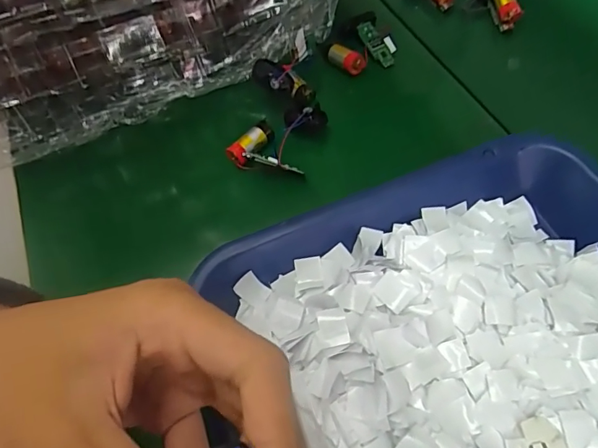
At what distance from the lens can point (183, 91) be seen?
367 mm

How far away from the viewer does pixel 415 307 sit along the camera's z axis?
0.820 feet

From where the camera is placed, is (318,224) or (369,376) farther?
(318,224)

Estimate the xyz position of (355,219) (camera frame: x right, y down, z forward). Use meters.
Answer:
(0.033, -0.002, 0.273)

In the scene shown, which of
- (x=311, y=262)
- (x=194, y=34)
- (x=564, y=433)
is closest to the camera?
(x=564, y=433)

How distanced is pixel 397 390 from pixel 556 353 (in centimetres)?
8.5

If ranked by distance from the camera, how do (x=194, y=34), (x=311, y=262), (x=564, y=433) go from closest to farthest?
1. (x=564, y=433)
2. (x=311, y=262)
3. (x=194, y=34)

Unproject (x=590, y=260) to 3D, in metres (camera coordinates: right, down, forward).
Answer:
(0.163, 0.020, 0.259)

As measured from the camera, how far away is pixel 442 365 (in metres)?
0.236

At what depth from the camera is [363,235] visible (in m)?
0.275

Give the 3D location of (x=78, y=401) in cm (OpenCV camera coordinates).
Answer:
(-6.7, 5.4, 14.1)

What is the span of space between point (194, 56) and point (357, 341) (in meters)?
0.237

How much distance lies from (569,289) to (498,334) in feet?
0.160

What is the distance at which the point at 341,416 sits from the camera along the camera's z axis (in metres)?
0.224

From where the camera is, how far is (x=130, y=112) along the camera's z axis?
360 millimetres

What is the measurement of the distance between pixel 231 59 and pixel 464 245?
226 millimetres

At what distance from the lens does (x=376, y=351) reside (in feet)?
0.794

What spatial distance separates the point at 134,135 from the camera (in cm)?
37.7

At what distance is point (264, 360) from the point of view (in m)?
0.140

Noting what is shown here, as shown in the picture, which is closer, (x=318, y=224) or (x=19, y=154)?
(x=318, y=224)

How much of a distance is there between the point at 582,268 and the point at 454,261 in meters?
0.070

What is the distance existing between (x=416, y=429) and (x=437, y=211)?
0.124 m

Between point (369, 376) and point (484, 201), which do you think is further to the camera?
point (484, 201)
